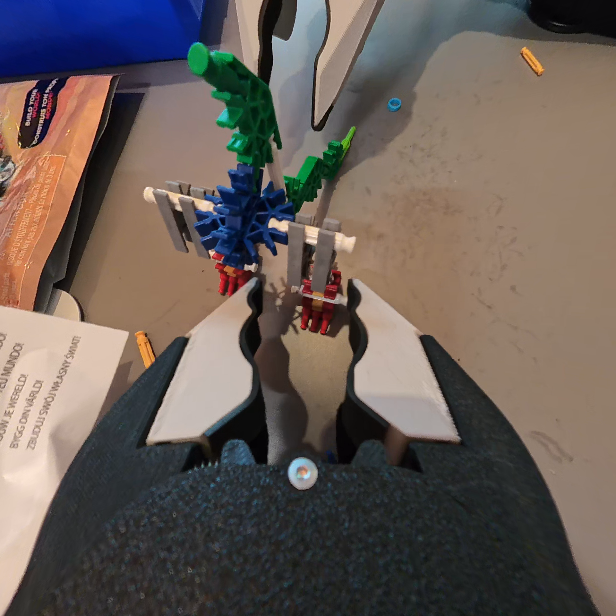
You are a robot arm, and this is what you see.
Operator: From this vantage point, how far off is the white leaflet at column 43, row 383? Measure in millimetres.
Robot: Depth: 71 mm.
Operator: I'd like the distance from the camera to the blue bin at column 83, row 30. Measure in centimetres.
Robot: Looks like 21.1 cm.
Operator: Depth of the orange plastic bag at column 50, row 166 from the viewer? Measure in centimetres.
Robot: It's about 18.5 cm away.
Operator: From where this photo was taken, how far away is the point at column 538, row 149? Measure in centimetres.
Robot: 17.6 cm, roughly.
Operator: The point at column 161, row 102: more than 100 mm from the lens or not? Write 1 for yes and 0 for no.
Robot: 1
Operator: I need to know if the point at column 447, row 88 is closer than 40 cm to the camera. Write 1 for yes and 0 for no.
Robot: 1
